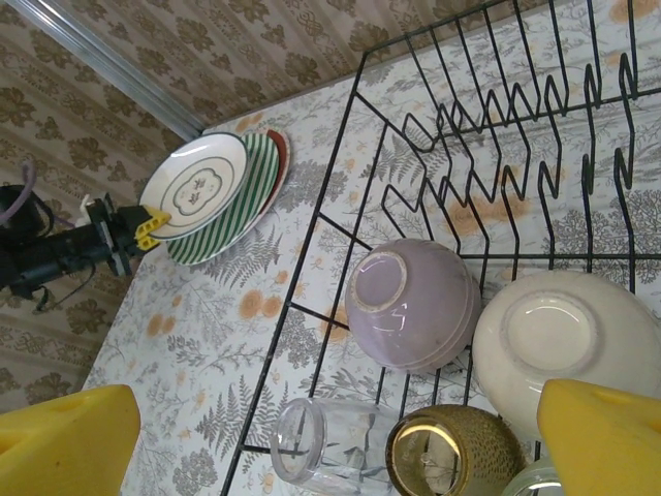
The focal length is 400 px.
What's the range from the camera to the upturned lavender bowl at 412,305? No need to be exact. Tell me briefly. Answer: Estimated at 29 centimetres.
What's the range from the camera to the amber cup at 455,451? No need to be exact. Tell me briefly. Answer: Estimated at 21 centimetres.
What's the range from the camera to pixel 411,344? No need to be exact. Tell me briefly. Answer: Estimated at 30 centimetres.
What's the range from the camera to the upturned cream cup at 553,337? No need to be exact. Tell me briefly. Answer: Estimated at 22 centimetres.
